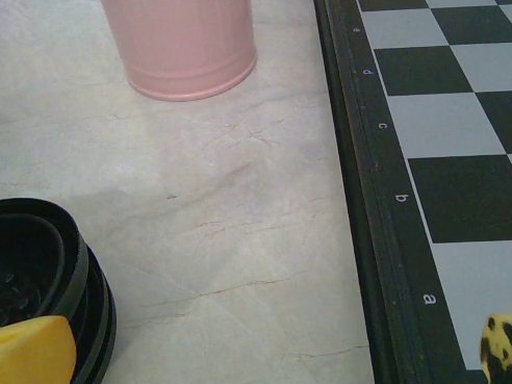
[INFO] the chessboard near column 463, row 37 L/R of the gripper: Right.
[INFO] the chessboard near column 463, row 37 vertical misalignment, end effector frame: 4.6 cm up.
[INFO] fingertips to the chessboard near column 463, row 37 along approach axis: 16.2 cm.
